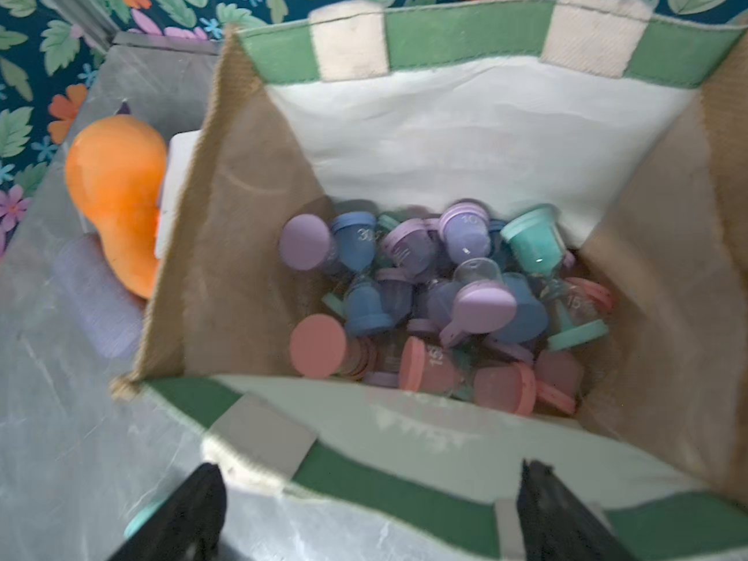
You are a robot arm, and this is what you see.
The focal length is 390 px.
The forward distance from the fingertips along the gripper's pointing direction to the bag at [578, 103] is one hundred fifty-nine millimetres.
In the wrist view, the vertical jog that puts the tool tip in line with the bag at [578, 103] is sixty-eight millimetres up.
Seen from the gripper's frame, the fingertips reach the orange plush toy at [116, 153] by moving two hundred fifty-three millimetres left, six millimetres up and three hundred forty-six millimetres forward.
